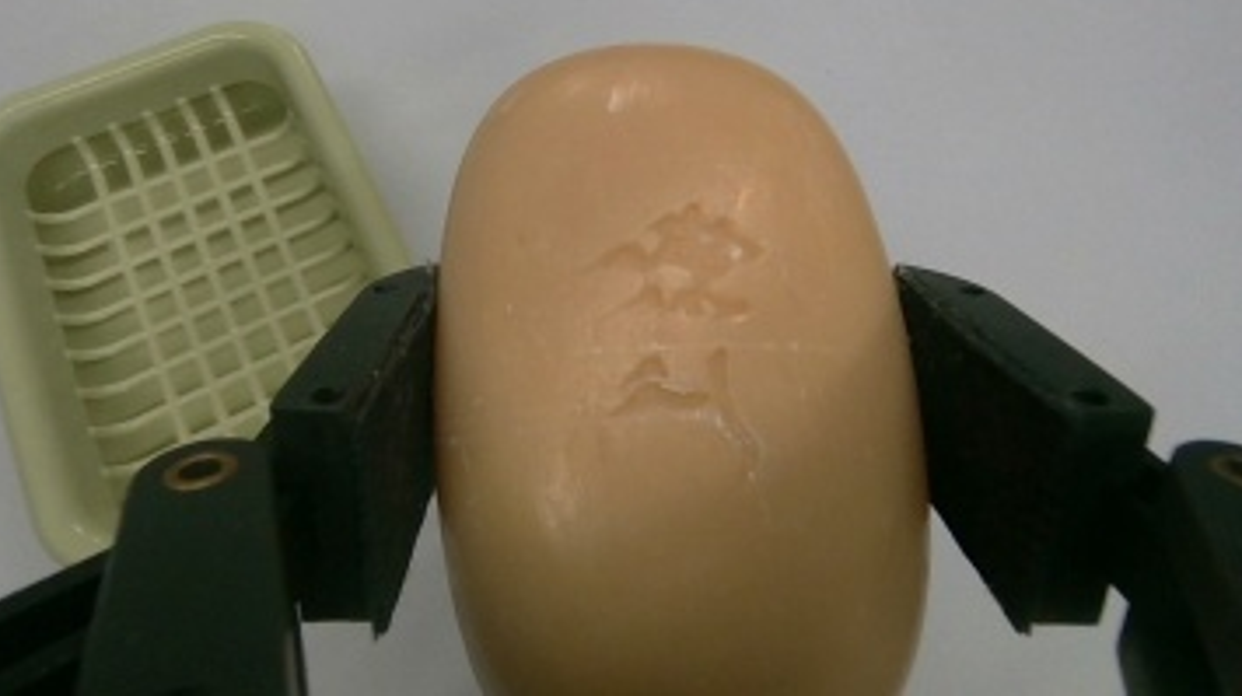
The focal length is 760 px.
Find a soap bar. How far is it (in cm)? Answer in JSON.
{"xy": [683, 491], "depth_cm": 7.1}
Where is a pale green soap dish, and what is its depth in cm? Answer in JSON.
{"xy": [176, 232], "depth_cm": 18.3}
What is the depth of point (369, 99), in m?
0.220
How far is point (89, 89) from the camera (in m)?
0.181
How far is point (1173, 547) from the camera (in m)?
0.060
